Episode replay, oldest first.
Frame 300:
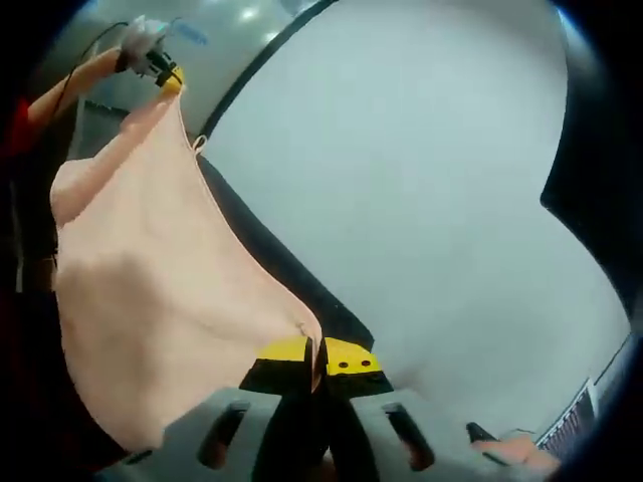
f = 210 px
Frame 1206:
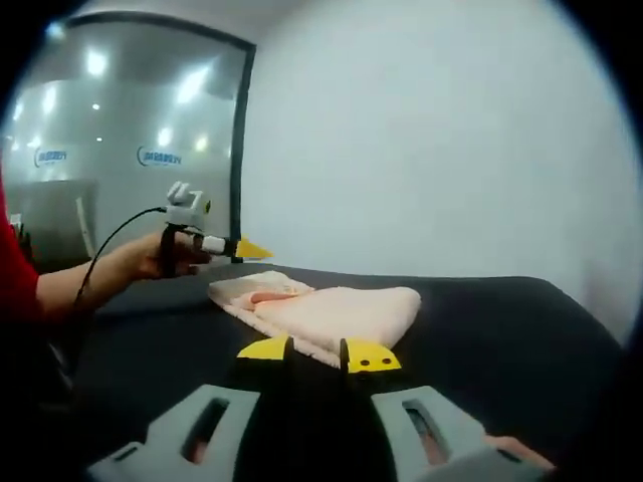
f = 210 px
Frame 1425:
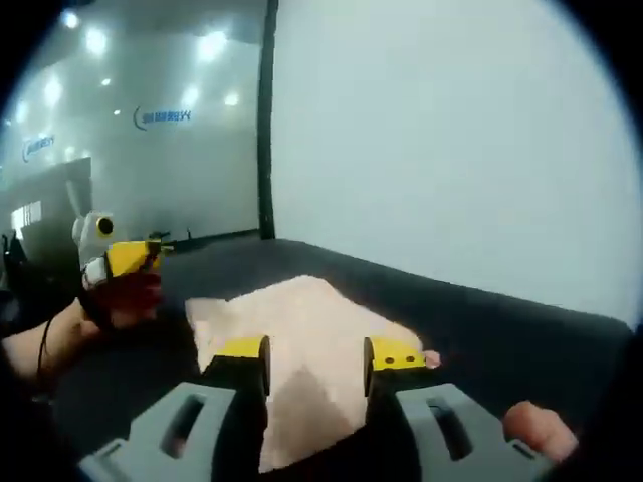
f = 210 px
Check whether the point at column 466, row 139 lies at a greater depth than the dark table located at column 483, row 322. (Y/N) Y
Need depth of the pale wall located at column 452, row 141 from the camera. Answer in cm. 33.3
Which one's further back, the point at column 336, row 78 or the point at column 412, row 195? point at column 336, row 78
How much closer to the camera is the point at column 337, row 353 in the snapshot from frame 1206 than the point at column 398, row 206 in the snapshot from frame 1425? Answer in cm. 29.7
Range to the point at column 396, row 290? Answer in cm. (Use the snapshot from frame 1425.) 36.6
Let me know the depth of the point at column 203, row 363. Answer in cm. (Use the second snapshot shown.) 15.8
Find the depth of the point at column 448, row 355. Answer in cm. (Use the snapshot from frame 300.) 56.8
